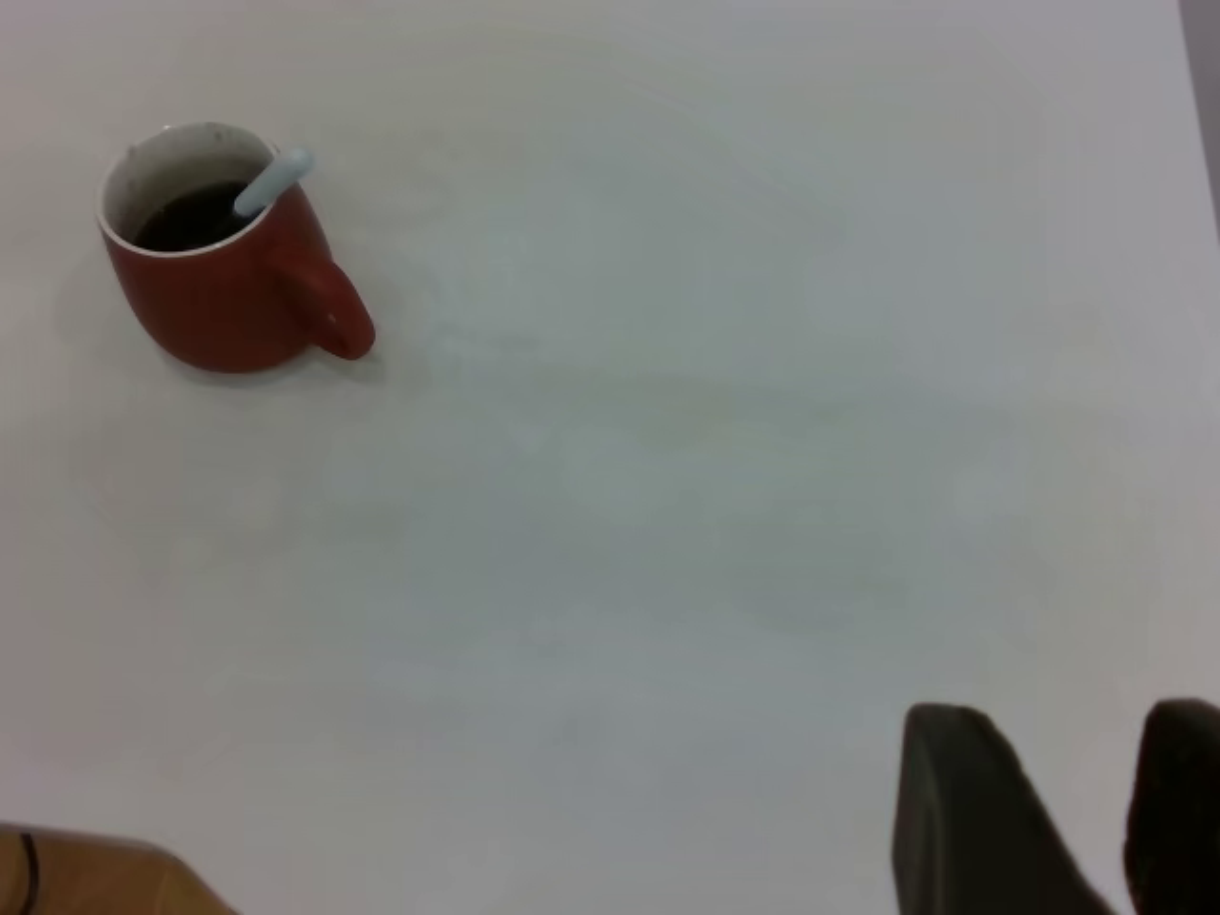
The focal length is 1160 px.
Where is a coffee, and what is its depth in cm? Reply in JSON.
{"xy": [197, 220], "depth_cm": 56.0}
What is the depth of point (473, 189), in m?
0.638
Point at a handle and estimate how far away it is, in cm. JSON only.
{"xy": [336, 319], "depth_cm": 54.7}
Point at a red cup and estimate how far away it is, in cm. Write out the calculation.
Position in the image: (239, 304)
Edges: (134, 311), (313, 215)
Apparent size = sqrt((313 - 134)^2 + (311 - 215)^2) = 203 px
True size ≈ 9.5 cm
Depth = focal length * true size / apparent size = 1160 * 9.5 / 203 = 54.3 cm
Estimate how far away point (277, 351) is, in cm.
57.2
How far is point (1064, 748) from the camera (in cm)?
49.4
